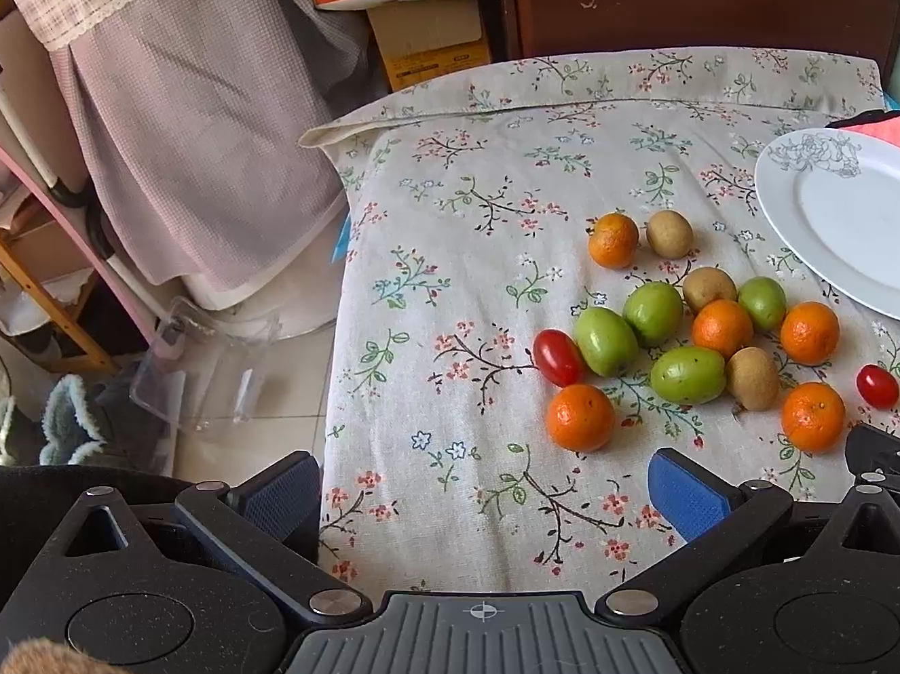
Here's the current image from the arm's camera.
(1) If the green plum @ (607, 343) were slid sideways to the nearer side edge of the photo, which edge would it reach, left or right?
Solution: Right.
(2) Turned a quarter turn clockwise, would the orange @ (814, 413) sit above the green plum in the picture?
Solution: No.
